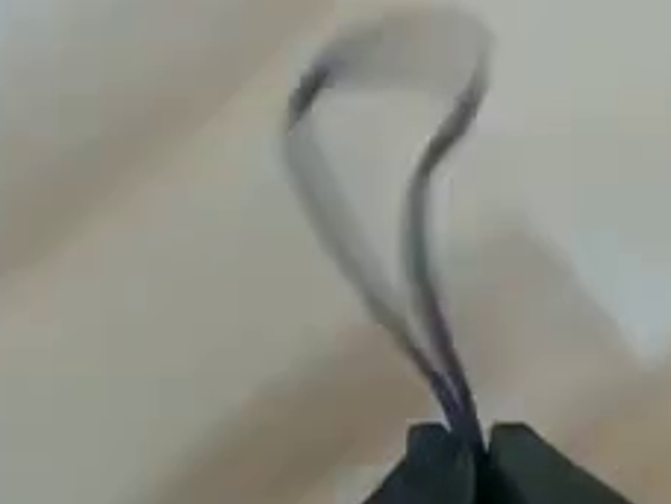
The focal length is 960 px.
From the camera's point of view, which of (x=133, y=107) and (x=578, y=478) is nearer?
(x=578, y=478)

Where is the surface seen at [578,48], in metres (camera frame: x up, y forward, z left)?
(0.040, 0.186, -0.048)

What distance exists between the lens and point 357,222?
0.185 meters

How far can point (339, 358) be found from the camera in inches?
7.24

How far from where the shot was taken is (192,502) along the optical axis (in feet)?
0.601

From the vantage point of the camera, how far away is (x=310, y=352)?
0.604 feet

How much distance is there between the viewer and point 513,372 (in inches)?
7.19

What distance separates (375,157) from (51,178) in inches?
2.45

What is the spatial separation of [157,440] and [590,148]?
3.98 inches

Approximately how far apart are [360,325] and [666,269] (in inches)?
2.39

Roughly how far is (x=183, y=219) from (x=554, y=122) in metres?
0.074

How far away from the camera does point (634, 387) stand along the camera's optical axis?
0.182 metres

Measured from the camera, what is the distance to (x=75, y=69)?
7.41 inches

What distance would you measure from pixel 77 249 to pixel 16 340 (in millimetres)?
21

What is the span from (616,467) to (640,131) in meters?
0.066

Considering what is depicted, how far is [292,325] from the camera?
184 mm

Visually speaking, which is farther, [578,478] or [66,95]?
[66,95]

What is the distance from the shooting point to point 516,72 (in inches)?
7.32

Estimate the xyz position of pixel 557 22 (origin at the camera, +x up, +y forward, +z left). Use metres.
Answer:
(0.045, 0.186, -0.044)

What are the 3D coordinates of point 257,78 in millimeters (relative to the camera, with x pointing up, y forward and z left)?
(33, 187, 15)

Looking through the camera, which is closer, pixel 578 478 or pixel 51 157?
pixel 578 478
